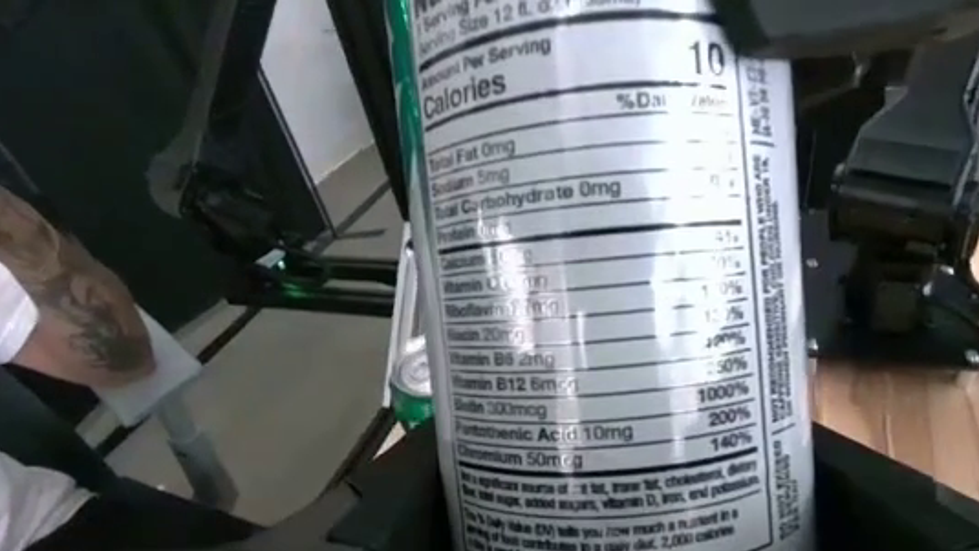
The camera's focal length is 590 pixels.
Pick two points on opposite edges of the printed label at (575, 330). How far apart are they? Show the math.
Real span ≈ 4.9 cm
Edge pixels: (428, 339), (802, 317)
Apparent span = sqrt((802 - 428)^2 + (339 - 317)^2) = 375 px
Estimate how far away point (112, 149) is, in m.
1.700
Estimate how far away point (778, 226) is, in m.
0.074
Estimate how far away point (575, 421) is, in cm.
6.6
